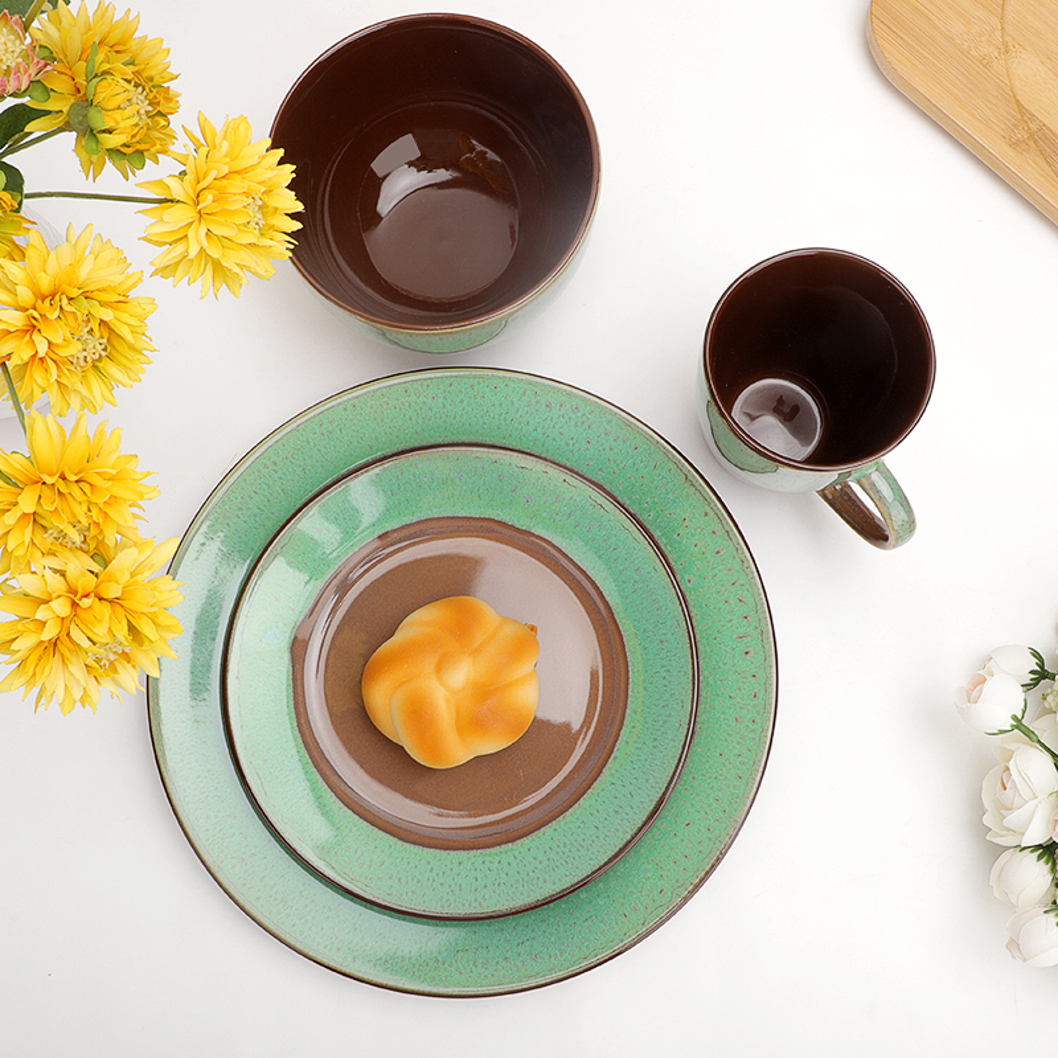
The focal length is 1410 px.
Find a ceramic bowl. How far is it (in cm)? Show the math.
Pixel: (438, 179)
Opposite edges: (425, 15), (454, 351)
Span in pixels = √((454 - 425)² + (351 - 15)²) = 337 px
Actual span ≈ 14.2 cm
Depth = focal length × actual span / span in pixels = 1410 × 14.2 / 337 = 59.4 cm
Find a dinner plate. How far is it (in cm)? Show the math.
Pixel: (714, 717)
Opposite edges: (365, 976), (571, 389)
Span in pixels = √((571 - 365)² + (976 - 389)²) = 622 px
Actual span ≈ 25.0 cm
Depth = focal length × actual span / span in pixels = 1410 × 25.0 / 622 = 56.7 cm
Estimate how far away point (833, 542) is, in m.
0.611
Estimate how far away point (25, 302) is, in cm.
42.1
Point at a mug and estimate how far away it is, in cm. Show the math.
Pixel: (817, 384)
Opposite edges: (783, 254), (870, 542)
Span in pixels = √((870 - 783)² + (542 - 254)²) = 301 px
Actual span ≈ 12.4 cm
Depth = focal length × actual span / span in pixels = 1410 × 12.4 / 301 = 58.1 cm
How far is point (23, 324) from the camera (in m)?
0.423
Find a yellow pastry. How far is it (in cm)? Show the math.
Pixel: (454, 681)
Opposite edges: (372, 718), (538, 644)
Span in pixels = √((538 - 372)² + (718 - 644)²) = 182 px
Actual span ≈ 7.3 cm
Depth = focal length × actual span / span in pixels = 1410 × 7.3 / 182 = 56.6 cm
